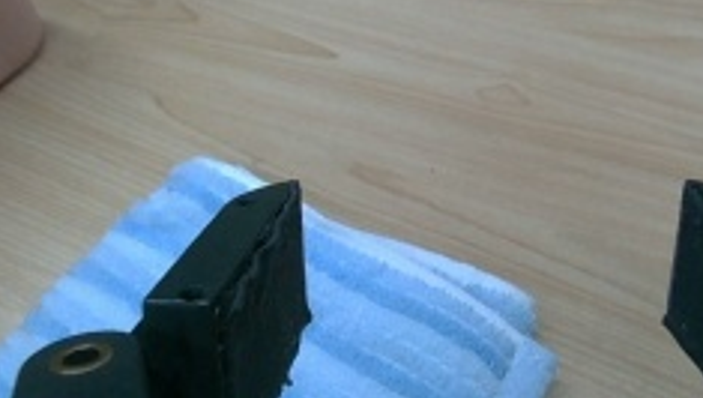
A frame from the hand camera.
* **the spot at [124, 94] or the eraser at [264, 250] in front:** not in the image
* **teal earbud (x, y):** not in view
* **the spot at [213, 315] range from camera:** 6.9 centimeters
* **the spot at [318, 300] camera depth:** 18.7 centimeters
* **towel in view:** true
